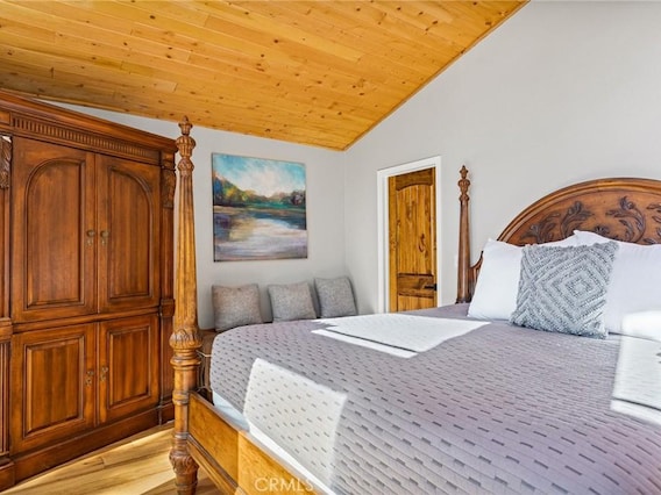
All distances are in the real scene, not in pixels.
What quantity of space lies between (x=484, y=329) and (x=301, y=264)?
103 inches

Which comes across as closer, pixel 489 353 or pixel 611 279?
pixel 489 353

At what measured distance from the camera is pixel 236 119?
3.73 m

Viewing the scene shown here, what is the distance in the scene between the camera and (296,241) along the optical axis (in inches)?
169

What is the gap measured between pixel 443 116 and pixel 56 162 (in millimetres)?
2700

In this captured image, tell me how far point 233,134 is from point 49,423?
2549mm

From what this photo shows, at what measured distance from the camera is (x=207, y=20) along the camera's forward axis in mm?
2603

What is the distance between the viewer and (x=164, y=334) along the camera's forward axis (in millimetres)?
3020

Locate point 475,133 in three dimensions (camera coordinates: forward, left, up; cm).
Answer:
(328, -107, 85)

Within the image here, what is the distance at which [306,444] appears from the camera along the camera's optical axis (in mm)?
1221

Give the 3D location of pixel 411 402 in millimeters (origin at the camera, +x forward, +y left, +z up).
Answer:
(999, -182, -350)

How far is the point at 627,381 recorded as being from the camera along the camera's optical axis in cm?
113

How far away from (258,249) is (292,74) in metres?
1.55

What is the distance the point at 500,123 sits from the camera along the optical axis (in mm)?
3103

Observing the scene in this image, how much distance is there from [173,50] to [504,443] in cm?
284

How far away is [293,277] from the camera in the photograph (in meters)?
4.28

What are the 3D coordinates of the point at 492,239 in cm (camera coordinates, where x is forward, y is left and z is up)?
(294, -108, 5)

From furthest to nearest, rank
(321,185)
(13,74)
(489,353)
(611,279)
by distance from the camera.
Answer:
1. (321,185)
2. (13,74)
3. (611,279)
4. (489,353)

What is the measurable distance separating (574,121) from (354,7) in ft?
5.00

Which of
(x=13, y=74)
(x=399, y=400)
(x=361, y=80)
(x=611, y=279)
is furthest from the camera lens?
(x=361, y=80)

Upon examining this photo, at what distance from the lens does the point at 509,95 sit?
3.06m

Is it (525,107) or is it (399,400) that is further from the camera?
(525,107)

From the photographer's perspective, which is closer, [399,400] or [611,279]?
[399,400]
